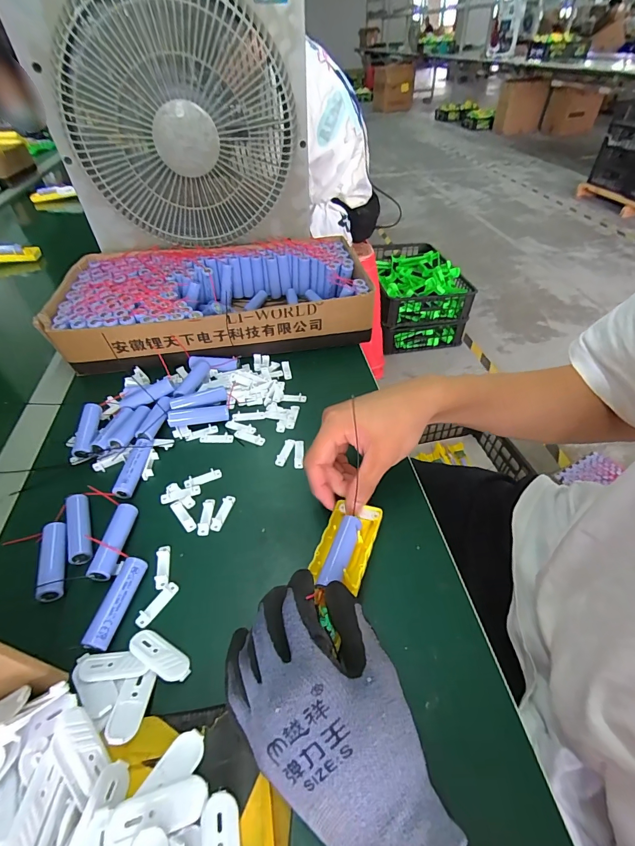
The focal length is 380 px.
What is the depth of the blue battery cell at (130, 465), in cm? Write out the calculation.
Edges: (147, 440), (119, 498)
True size ≈ 6.6 cm
Apparent size = √((147 − 119)² + (498 − 440)²) = 64 px
Distance = focal length × true size ÷ apparent size = 380 × 6.6 ÷ 64 = 39.2 cm
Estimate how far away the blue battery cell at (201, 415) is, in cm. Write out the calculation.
Edges: (167, 420), (229, 413)
True size ≈ 7.2 cm
Apparent size = √((229 − 167)² + (420 − 413)²) = 62 px
Distance = focal length × true size ÷ apparent size = 380 × 7.2 ÷ 62 = 44.1 cm
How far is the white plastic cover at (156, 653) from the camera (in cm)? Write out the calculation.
Edges: (133, 636), (187, 677)
True size ≈ 4.9 cm
Apparent size = √((187 − 133)² + (677 − 636)²) = 68 px
Distance = focal length × true size ÷ apparent size = 380 × 4.9 ÷ 68 = 27.4 cm
